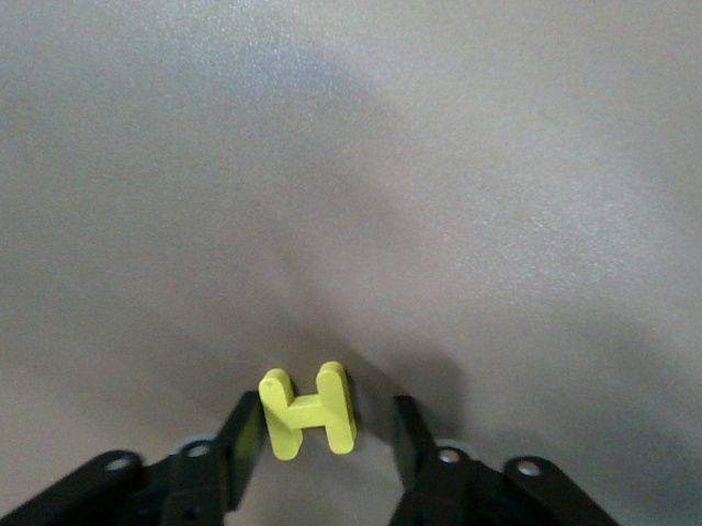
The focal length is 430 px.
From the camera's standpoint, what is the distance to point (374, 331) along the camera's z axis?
0.144 m

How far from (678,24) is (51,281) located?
0.706ft

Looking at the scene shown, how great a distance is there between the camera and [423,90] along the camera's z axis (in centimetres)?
12.9

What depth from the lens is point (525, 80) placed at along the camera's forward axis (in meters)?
0.127

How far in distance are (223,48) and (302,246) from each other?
66 mm

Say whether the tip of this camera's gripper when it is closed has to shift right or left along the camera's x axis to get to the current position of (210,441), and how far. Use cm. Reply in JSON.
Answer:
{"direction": "left", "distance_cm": 3.1}

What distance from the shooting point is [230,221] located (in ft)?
0.461

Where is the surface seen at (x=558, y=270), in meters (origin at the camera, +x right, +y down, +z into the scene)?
(0.066, 0.001, 0.136)

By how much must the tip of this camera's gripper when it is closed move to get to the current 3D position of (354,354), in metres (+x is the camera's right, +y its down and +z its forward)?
(0.010, -0.032, -0.018)

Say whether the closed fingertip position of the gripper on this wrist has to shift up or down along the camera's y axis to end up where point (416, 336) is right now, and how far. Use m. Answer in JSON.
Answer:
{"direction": "up", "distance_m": 0.039}

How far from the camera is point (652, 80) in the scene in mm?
124

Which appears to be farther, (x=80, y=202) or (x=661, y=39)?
(x=80, y=202)

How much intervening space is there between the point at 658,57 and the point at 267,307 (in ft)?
0.466

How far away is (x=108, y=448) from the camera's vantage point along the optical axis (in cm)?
16.0

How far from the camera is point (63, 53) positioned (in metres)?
0.134

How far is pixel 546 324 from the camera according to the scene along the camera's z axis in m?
0.140

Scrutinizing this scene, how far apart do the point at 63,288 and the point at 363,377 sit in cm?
11.0

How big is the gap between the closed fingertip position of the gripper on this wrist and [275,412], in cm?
3.1

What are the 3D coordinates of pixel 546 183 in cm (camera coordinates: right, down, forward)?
(6.0, -2.6, 13.2)

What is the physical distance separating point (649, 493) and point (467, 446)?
0.066 meters

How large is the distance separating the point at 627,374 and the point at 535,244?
0.181 feet

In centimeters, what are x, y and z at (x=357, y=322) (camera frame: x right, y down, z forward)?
(0.1, 1.9, 14.4)

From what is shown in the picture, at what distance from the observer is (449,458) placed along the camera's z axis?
11.4cm
